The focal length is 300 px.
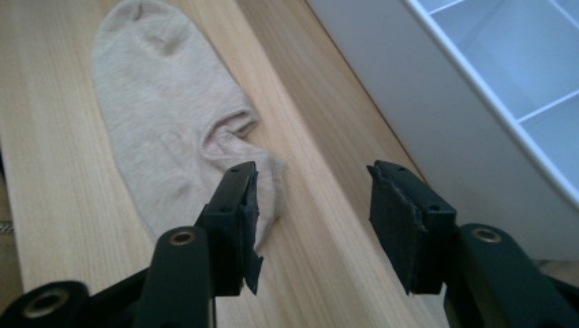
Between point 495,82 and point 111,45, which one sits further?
point 111,45

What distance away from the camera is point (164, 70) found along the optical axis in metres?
0.199

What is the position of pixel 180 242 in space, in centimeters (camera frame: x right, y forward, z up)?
(-2.4, 6.7, -1.8)

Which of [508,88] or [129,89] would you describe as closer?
[508,88]

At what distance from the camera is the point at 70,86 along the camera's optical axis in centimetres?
19.6

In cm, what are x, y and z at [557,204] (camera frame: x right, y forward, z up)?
(8.2, 9.0, -1.2)

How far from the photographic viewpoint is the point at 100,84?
0.644ft

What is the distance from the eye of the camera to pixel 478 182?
0.121m

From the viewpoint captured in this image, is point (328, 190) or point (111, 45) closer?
point (328, 190)

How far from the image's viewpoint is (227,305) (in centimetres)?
15.0

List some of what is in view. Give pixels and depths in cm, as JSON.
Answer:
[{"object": "sock", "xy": [167, 129], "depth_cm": 18.4}, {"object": "tray wall", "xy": [437, 116], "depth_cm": 12.7}]

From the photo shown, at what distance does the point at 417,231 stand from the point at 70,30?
0.260 m

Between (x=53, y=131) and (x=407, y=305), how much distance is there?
230mm

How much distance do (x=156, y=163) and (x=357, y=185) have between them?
0.390 feet

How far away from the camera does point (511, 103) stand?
0.581ft

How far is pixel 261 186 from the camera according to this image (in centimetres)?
17.1

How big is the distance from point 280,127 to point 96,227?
0.391 feet

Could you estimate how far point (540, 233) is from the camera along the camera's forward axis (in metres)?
0.104
